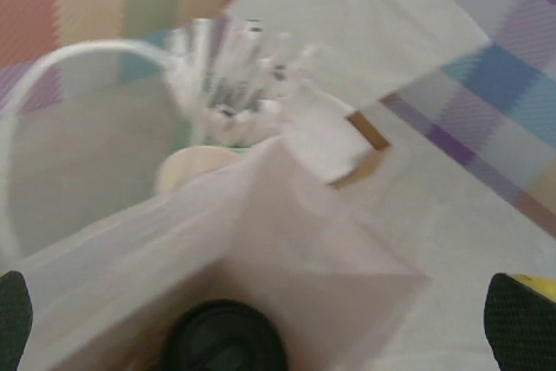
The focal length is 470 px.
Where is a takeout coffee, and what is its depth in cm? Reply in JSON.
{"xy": [223, 354], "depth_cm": 31.0}
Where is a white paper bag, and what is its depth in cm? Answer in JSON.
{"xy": [273, 229], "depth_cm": 30.0}
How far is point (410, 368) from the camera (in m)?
0.468
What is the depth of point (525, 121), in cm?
71.3
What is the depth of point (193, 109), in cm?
42.9
